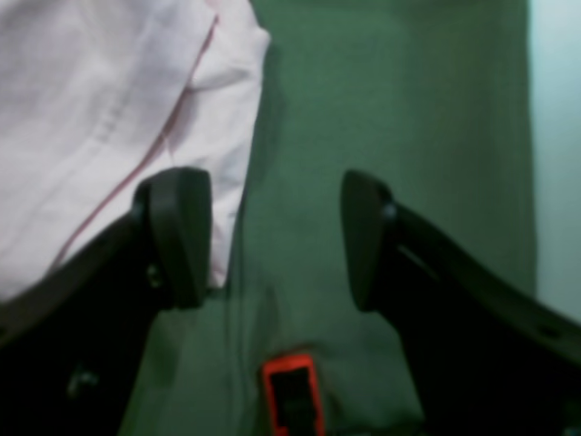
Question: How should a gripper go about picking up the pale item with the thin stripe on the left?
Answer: Pinch it gently by its near edge or a raised fold, then lift slowly so it doesn't slip.

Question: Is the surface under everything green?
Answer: Yes, it's green.

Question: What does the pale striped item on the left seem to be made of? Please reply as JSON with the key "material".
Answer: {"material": "fabric"}

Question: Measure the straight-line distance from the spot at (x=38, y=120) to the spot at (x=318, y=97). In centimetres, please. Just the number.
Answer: 15.1

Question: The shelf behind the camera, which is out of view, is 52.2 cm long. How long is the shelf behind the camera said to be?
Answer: 52.2 cm

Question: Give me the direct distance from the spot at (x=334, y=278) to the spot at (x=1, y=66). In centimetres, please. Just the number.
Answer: 21.1

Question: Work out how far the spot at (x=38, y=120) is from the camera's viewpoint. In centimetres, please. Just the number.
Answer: 16.8

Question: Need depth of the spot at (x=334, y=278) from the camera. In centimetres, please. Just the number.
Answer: 19.0

